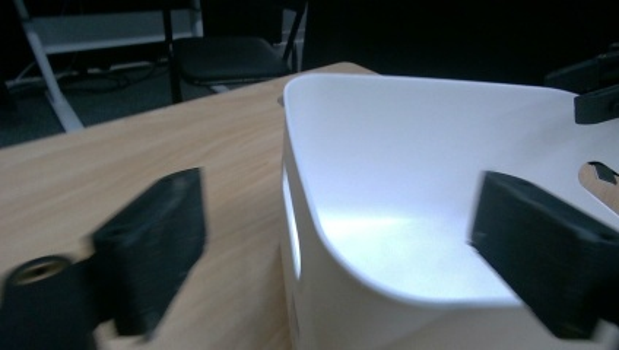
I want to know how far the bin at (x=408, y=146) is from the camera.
roughly 0.286 meters
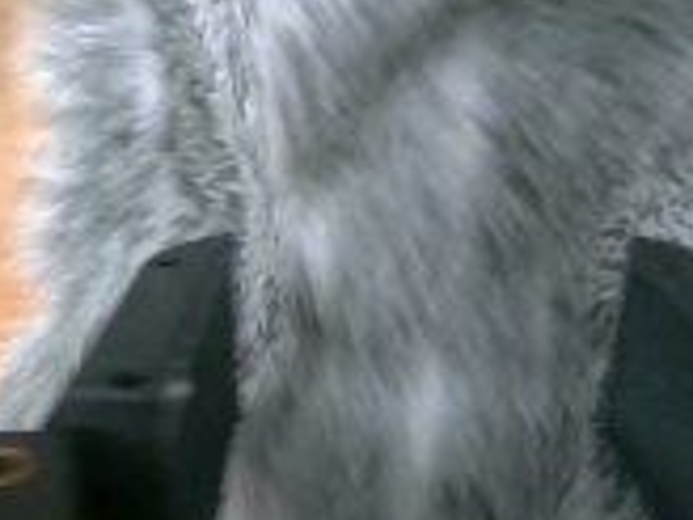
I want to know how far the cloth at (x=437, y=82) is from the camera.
roughly 0.120 meters
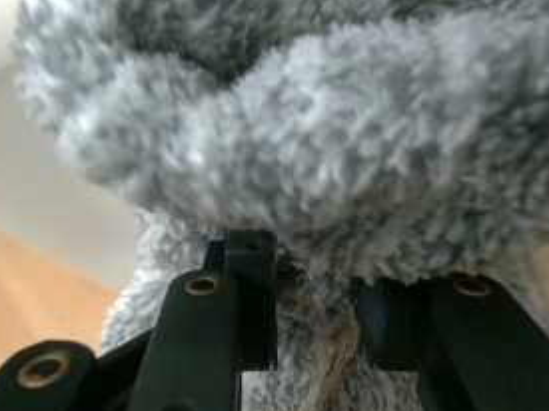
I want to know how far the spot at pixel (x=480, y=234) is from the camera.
roughly 0.065 meters
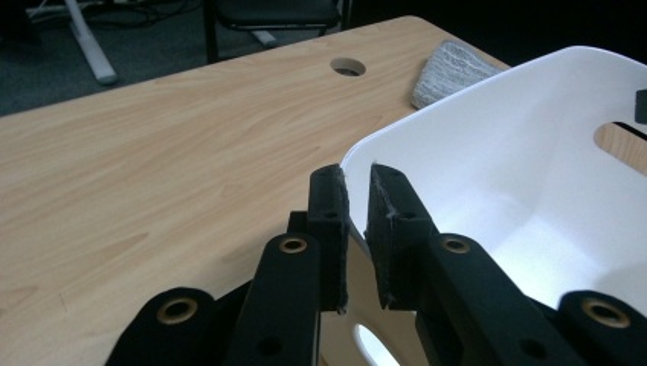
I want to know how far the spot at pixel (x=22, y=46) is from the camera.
roughly 1.393 meters
